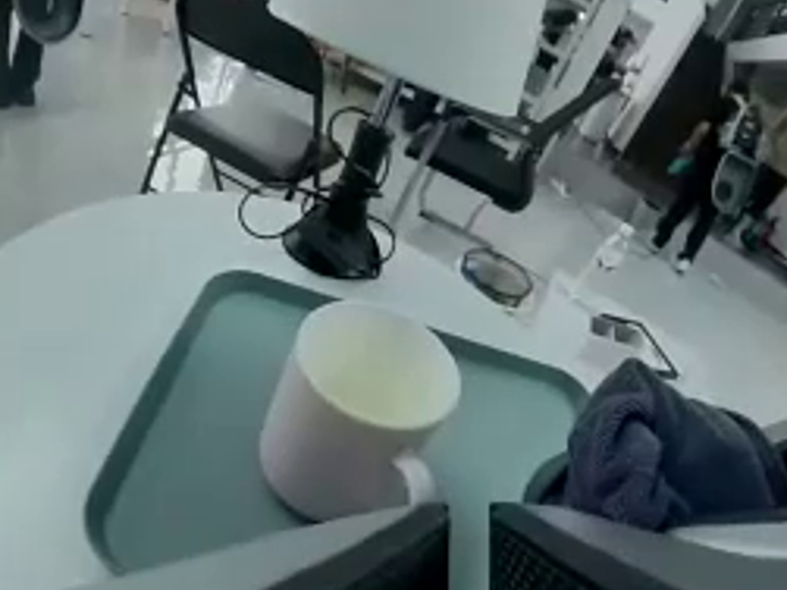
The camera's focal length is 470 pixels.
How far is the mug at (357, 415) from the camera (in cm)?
21.0
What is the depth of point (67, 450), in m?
0.190
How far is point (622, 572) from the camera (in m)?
0.070
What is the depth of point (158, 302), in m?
0.297
